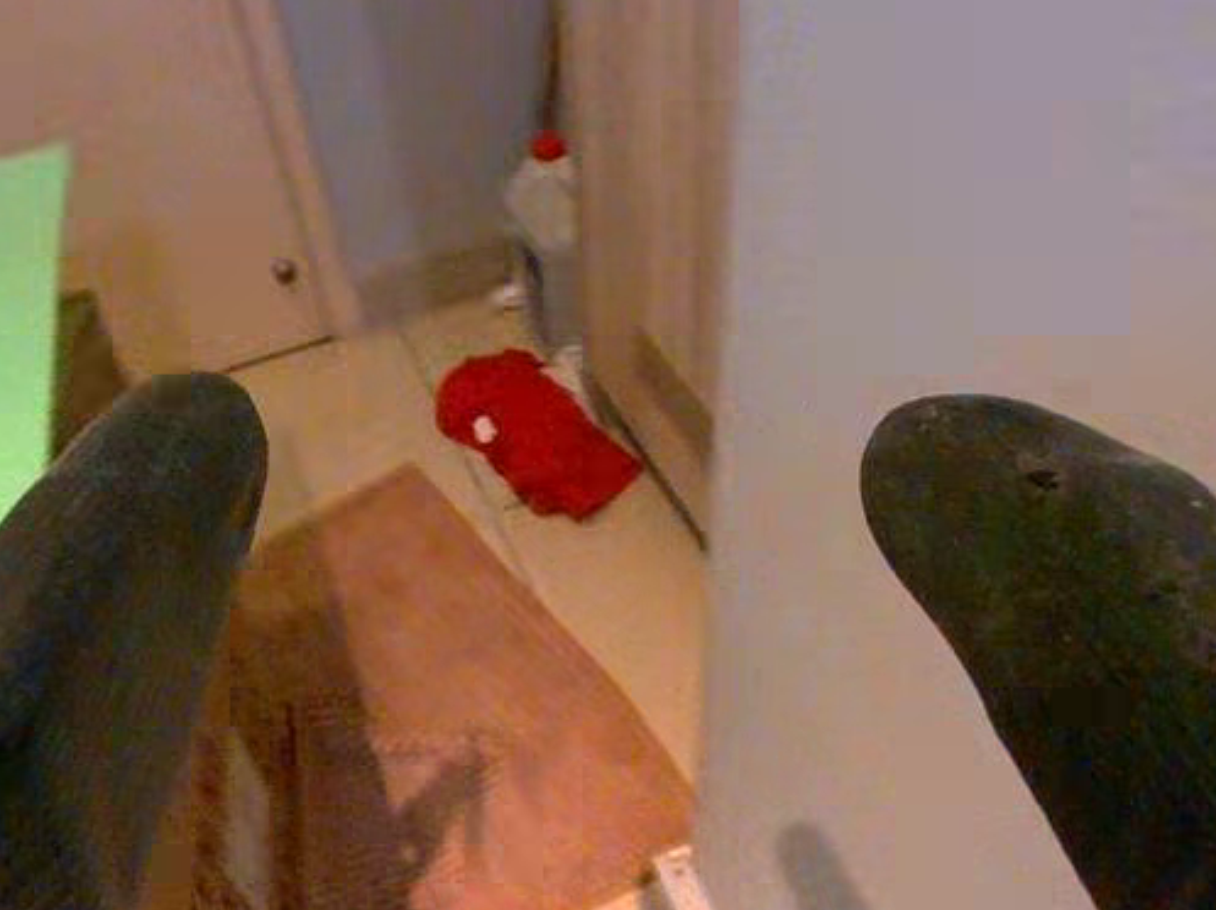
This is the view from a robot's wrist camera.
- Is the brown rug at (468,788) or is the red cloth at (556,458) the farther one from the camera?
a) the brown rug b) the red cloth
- b)
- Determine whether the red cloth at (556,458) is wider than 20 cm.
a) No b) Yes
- a)
